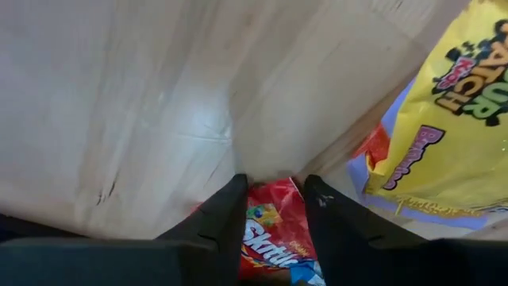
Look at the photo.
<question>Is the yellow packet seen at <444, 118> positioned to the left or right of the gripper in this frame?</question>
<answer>right</answer>
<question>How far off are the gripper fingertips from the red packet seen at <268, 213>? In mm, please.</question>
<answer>11 mm</answer>
